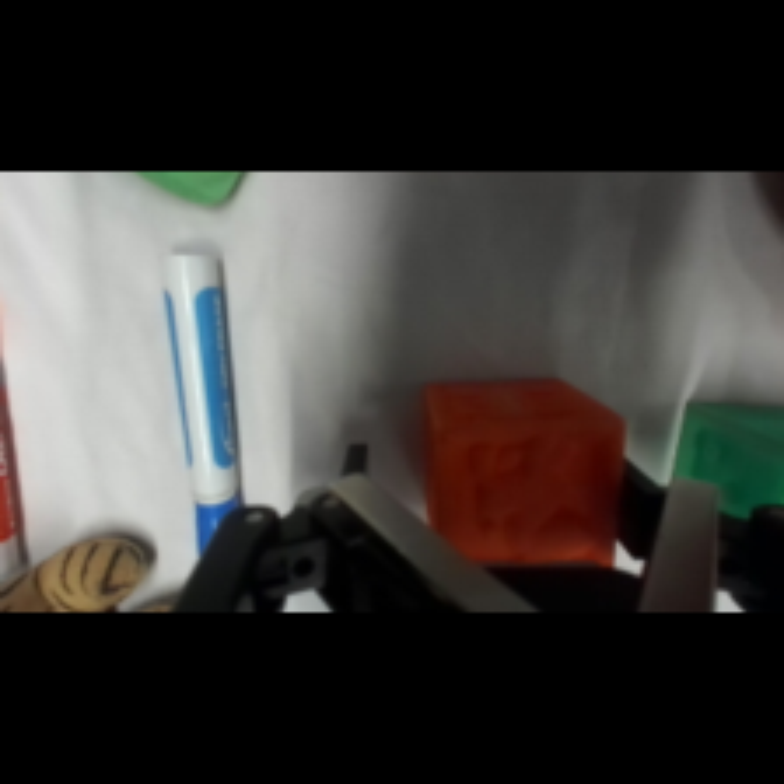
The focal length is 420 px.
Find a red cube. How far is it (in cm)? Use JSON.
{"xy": [519, 470], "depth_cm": 12.0}
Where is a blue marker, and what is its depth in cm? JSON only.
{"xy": [194, 285], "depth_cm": 14.7}
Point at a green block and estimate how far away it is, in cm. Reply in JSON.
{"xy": [740, 449], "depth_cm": 15.1}
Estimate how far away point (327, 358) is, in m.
0.167
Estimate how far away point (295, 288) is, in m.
0.161
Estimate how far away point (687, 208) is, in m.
0.153
